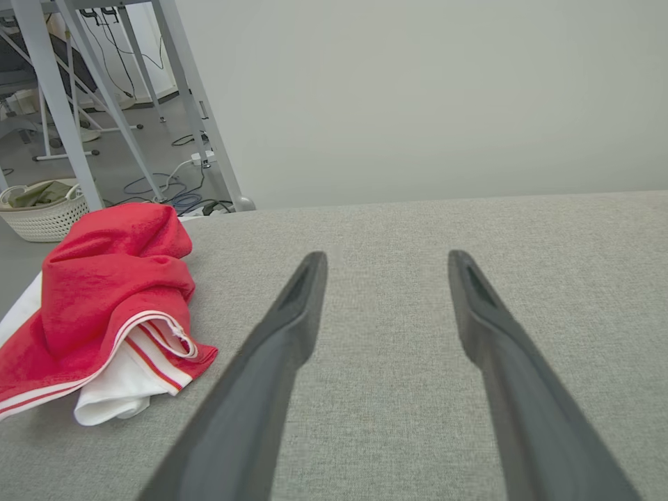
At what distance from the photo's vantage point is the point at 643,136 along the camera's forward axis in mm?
514

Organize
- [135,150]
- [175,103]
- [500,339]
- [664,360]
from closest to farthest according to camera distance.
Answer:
[500,339] → [664,360] → [135,150] → [175,103]

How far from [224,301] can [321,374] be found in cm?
13.5

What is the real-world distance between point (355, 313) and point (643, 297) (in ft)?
0.81

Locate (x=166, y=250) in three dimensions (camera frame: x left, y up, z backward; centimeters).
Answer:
(16.6, 0.0, -35.8)

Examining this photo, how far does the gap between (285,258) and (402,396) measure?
7.90 inches

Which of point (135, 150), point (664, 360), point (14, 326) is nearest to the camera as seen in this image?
point (664, 360)

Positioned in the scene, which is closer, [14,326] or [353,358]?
[353,358]

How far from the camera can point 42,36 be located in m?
0.82

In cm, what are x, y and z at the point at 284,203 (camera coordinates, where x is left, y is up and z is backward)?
(10.8, 10.6, -77.5)

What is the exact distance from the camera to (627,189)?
1.894 ft

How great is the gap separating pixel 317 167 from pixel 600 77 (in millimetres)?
520

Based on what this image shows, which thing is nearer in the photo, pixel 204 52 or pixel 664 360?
pixel 664 360

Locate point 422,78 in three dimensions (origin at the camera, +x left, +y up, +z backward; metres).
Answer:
(-0.149, 0.289, -0.547)

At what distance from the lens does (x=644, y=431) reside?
7.29 inches

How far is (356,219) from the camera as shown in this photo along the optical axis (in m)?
0.43

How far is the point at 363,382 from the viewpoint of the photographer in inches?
9.77

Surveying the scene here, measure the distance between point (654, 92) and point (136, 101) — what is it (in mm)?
2992

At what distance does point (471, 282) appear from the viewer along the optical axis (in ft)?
0.29

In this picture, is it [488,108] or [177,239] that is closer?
[177,239]

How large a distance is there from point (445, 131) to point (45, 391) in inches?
24.16

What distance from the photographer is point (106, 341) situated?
27.1 cm

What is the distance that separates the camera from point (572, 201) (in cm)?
40.5
